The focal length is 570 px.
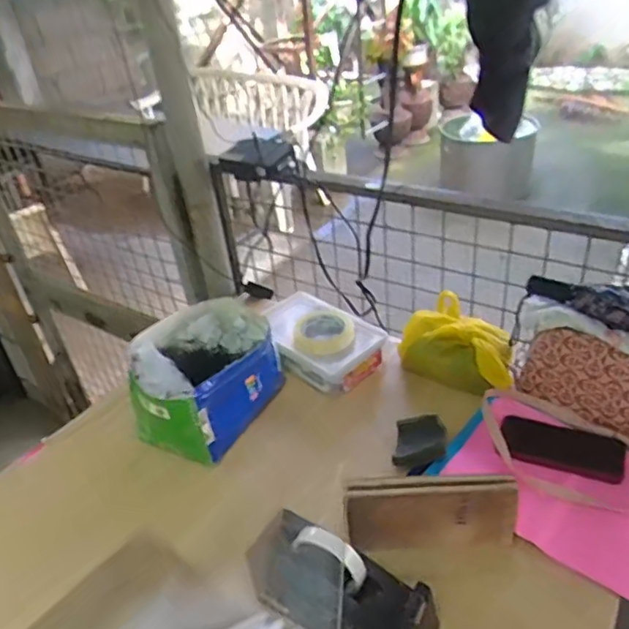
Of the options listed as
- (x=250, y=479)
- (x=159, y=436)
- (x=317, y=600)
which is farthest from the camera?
(x=159, y=436)

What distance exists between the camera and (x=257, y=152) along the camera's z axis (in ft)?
3.535

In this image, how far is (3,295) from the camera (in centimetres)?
219.9

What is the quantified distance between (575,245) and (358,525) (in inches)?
20.88

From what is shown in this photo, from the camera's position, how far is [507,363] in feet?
3.103

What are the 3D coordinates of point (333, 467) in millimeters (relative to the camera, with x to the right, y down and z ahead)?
(27, 216, 804)

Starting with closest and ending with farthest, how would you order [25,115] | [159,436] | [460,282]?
[159,436] → [460,282] → [25,115]

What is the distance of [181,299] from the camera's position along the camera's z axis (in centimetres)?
147.3

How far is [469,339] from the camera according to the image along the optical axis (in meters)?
0.934

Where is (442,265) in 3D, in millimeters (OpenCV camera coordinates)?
(233, -88, 1033)

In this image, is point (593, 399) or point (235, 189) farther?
point (235, 189)

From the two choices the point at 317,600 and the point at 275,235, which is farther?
the point at 275,235

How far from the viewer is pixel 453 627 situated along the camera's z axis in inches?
25.84

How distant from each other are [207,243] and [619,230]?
802mm

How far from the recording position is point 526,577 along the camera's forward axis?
0.689 m

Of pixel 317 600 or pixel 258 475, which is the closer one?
pixel 317 600

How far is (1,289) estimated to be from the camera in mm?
2189

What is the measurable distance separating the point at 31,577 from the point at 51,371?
178.3 centimetres

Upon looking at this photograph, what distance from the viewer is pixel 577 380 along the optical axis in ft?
2.856

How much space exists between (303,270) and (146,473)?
0.528 metres

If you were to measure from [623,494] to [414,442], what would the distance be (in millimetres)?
289

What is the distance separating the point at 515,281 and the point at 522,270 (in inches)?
1.05

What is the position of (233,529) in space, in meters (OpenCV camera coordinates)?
(-0.104, 0.276, 0.731)
